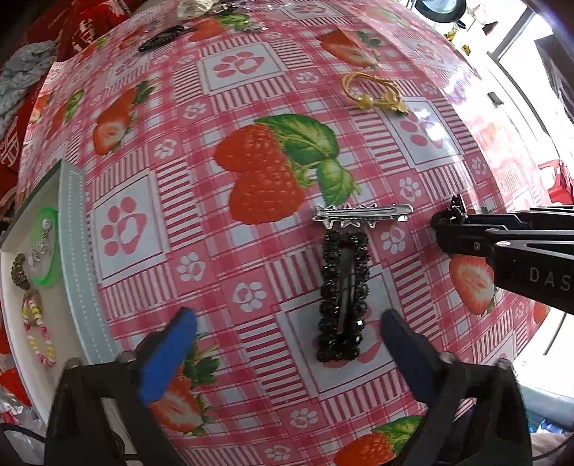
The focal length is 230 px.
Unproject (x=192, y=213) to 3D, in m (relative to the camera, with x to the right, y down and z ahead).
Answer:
(-0.062, -0.013, 0.138)

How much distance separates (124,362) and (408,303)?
0.159 meters

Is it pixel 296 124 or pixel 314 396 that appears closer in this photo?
pixel 314 396

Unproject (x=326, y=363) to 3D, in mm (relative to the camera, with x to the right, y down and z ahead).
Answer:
(25, 81, 122)

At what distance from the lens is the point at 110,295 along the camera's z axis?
0.414ft

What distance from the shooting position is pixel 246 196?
140 mm

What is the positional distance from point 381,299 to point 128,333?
0.177 metres

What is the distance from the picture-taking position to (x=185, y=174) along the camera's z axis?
0.144 m

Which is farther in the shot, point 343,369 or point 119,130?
point 119,130

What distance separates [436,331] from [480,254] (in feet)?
0.213

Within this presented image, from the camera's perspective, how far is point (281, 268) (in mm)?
133

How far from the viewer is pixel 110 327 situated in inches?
4.77

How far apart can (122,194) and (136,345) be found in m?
0.114

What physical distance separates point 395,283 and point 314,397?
0.092 meters

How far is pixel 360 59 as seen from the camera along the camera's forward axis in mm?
171

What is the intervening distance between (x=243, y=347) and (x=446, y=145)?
226mm

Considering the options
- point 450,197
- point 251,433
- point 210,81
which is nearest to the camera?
point 251,433

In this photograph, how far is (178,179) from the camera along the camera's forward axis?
0.143m

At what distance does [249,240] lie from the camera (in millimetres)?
135

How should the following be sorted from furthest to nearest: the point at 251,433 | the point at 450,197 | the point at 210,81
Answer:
the point at 210,81 > the point at 450,197 > the point at 251,433

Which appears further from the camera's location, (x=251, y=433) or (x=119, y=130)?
(x=119, y=130)

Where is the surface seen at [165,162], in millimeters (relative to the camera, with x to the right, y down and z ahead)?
(-90, -54, 145)

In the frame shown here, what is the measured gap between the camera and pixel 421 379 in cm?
6.0
